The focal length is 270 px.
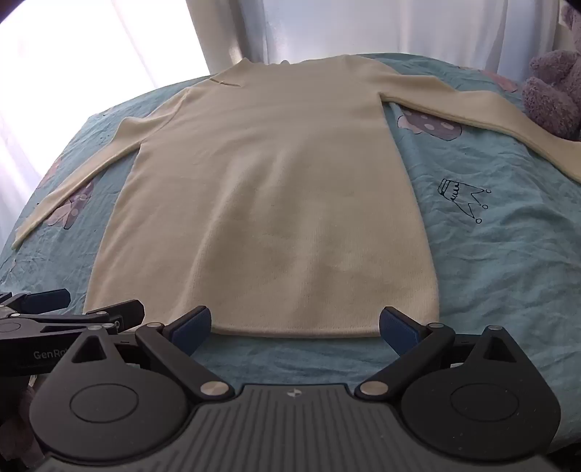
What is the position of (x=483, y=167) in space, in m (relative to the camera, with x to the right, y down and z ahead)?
(0.215, -0.088, 0.245)

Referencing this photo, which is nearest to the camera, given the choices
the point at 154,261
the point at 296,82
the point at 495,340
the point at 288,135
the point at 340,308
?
the point at 495,340

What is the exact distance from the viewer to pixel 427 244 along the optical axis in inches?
8.33

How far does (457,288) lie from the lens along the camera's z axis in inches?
7.52

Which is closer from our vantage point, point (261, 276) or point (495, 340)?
point (495, 340)

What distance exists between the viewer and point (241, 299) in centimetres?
21.6

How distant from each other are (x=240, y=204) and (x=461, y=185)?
9.05 inches

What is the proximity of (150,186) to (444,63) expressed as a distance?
1.897 ft

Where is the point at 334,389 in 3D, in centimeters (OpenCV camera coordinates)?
(0.9, 3.4, 5.6)

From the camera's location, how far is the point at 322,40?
1.658 ft

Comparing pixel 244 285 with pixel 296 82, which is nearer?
pixel 244 285

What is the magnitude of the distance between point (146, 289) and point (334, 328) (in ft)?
0.602

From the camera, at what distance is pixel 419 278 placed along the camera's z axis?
7.75 inches

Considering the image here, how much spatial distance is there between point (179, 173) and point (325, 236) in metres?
0.216

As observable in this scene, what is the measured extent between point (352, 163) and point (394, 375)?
250mm

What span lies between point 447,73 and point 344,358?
0.501m

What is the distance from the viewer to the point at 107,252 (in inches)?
10.76

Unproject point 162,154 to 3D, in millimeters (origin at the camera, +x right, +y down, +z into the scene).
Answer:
(-198, -134, 357)

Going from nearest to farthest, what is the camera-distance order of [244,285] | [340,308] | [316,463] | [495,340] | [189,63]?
[316,463] < [495,340] < [340,308] < [244,285] < [189,63]

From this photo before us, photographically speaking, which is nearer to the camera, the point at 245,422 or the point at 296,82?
the point at 245,422

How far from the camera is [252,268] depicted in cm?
22.9

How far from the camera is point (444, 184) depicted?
24.6cm

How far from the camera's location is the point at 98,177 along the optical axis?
389 millimetres
